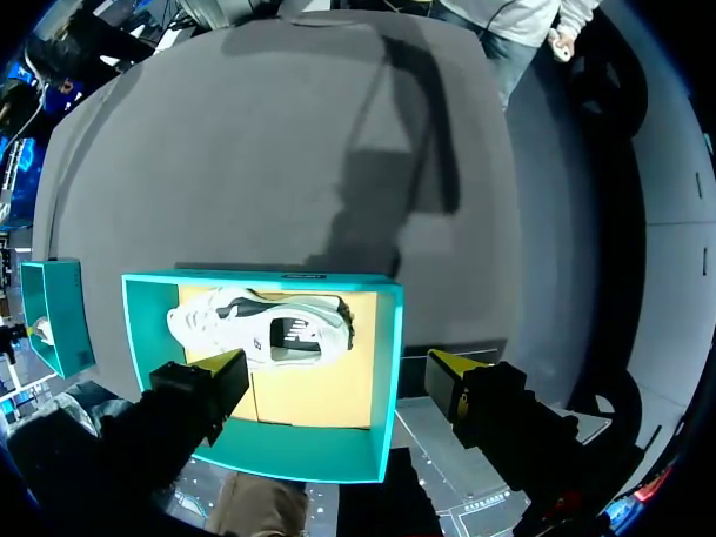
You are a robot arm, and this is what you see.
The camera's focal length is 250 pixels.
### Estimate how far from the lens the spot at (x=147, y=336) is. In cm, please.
Approximately 27 centimetres

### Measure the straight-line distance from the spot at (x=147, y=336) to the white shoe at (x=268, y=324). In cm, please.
Approximately 23 centimetres

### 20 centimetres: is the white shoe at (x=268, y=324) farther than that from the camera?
Yes

